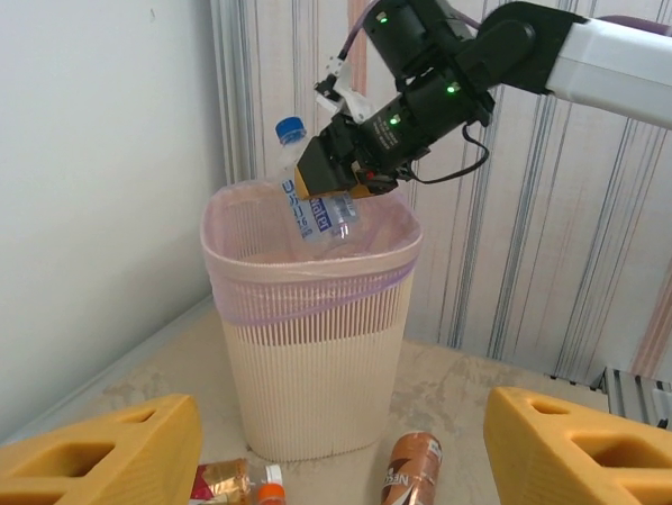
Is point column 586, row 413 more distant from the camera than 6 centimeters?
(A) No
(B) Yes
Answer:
(B) Yes
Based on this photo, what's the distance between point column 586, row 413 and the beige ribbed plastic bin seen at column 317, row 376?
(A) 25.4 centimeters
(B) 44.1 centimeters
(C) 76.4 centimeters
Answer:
(B) 44.1 centimeters
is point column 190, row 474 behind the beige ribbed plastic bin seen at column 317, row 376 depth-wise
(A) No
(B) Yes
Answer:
(A) No
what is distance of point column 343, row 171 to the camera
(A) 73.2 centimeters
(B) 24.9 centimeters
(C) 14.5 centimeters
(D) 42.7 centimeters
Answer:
(D) 42.7 centimeters
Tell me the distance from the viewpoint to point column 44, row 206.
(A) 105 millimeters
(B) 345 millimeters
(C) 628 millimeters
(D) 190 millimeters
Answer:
(C) 628 millimeters
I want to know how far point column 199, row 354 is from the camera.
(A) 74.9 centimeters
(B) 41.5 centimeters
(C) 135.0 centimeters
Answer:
(A) 74.9 centimeters
